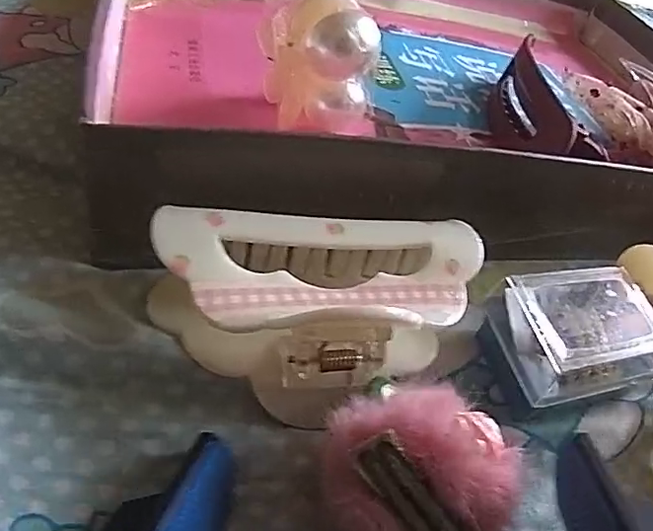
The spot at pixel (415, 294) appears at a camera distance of 13 cm.
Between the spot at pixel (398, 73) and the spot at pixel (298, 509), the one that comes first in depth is the spot at pixel (298, 509).
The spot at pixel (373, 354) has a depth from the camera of 12 cm.
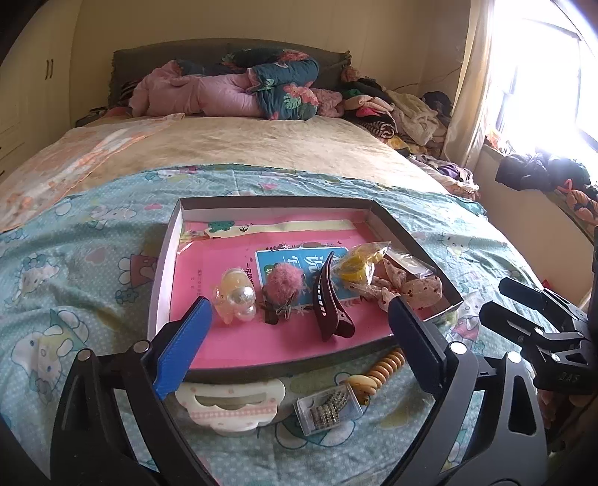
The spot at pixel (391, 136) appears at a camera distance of 147 cm.
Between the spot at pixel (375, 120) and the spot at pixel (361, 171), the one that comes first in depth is the spot at pixel (361, 171).
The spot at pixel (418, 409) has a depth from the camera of 14 cm.
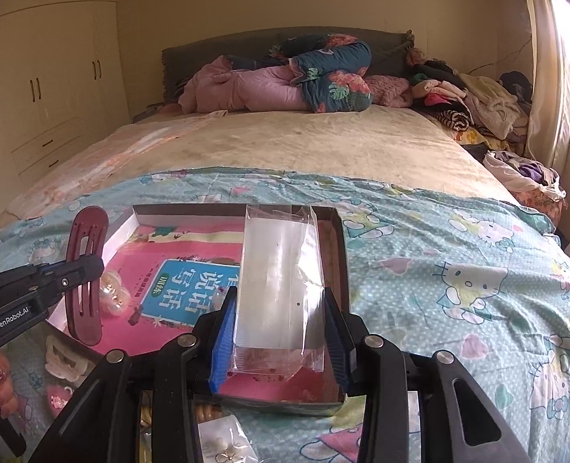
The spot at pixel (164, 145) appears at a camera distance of 71 cm.
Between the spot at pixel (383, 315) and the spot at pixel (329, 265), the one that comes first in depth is the spot at pixel (383, 315).
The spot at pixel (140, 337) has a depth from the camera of 19 cm.
